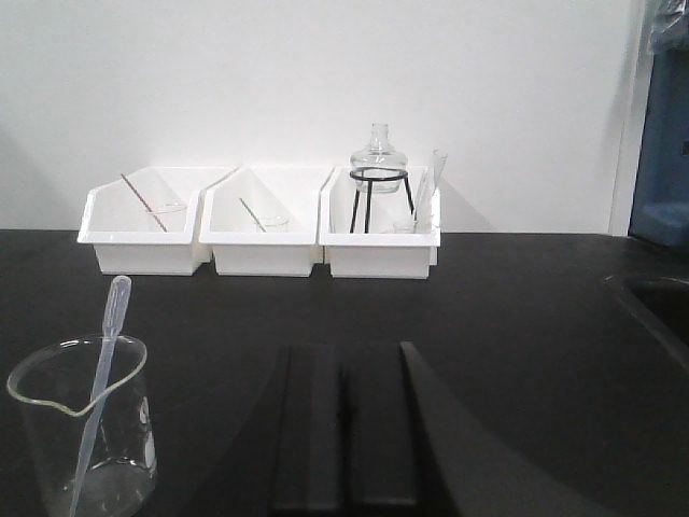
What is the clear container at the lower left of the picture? It is a clear beaker with a pouring lip.
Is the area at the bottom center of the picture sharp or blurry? Blurry and dark
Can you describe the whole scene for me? A black work surface stands against a plain white wall, with three white plastic bins lined up toward the back. The bins hold clear containers and thin sticks, and a glass vessel rests on a black stand at the right-hand bin. A clear beaker with a plastic dropper in it sits near the front on the left, and dark gripper fingers show at the bottom.
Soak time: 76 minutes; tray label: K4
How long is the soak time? The soak time is 76 minutes.
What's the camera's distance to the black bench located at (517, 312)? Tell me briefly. It's about 59.4 cm away.
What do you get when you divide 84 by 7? 84 divided by 7 is 12.
